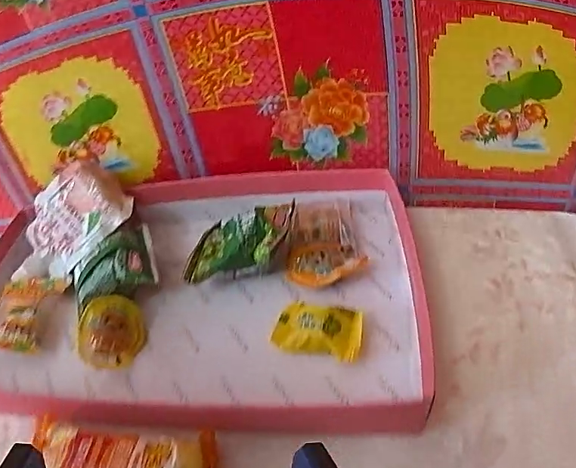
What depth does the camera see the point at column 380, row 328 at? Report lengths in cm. Approximately 24.1 cm
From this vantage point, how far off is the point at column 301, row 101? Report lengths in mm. Approximately 290 mm
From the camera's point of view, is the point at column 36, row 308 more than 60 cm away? No
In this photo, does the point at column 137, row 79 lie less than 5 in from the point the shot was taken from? No
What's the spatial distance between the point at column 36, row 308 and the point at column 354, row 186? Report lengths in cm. Approximately 21.9 cm
